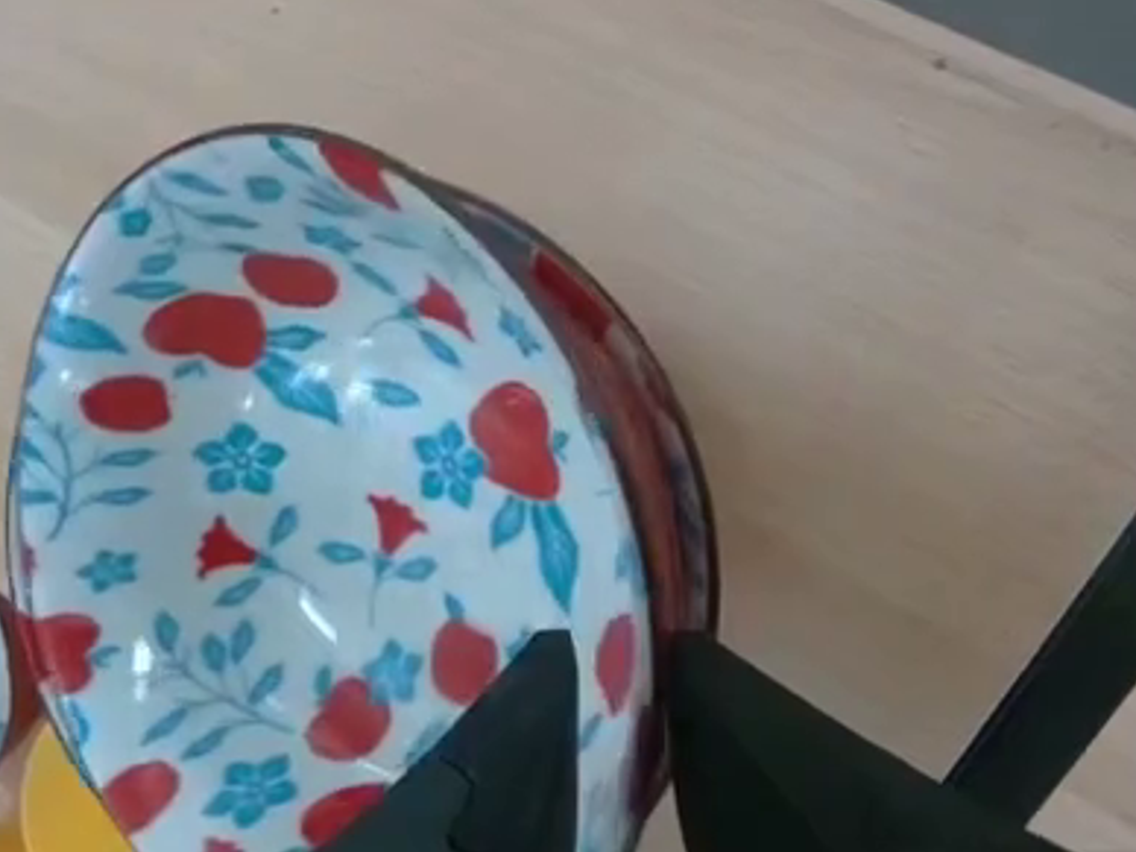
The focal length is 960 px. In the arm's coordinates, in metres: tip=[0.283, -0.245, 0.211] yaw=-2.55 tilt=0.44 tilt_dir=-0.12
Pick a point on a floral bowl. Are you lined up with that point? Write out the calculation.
Floral bowl: at (320, 499)
Going straight down, the gripper lands at: (721, 571)
Gap right in the picture ≈ -0.065 m
Gap up in the picture ≈ 0.015 m
Picture right, in the arm's axes = (cos(yaw), sin(yaw)) = (cos(-2.55), sin(-2.55)) = (-0.830, -0.558)
Picture up, in the arm's axes = (-sin(yaw), cos(yaw)) = (0.558, -0.830)
Move = gap right · picture right + gap up · picture up = -0.065 · (-0.830, -0.558) + 0.015 · (0.558, -0.830) = (0.062, 0.024) m
New position = tip + move = (0.283, -0.245) + (0.062, 0.024) = (0.345, -0.221) m
Length of the move = √(0.062² + 0.024²) = 0.066 m
Lined up (within 0.02 m)? 0.066 ≥ 0.02, so no
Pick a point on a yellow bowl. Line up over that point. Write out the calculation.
Yellow bowl: at (71, 835)
Going straight down, the gripper lands at: (721, 571)
Gap right in the picture ≈ -0.279 m
Gap up in the picture ≈ -0.139 m
Picture right, in the arm's axes = (cos(yaw), sin(yaw)) = (cos(-2.55), sin(-2.55)) = (-0.830, -0.558)
Picture up, in the arm's axes = (-sin(yaw), cos(yaw)) = (0.558, -0.830)
Move = gap right · picture right + gap up · picture up = -0.279 · (-0.830, -0.558) + (-0.139) · (0.558, -0.830) = (0.154, 0.271) m
New position = tip + move = (0.283, -0.245) + (0.154, 0.271) = (0.437, 0.026) m
Length of the move = √(0.154² + 0.271²) = 0.312 m
Lined up already (within 0.02 m)? 0.312 ≥ 0.02, so no
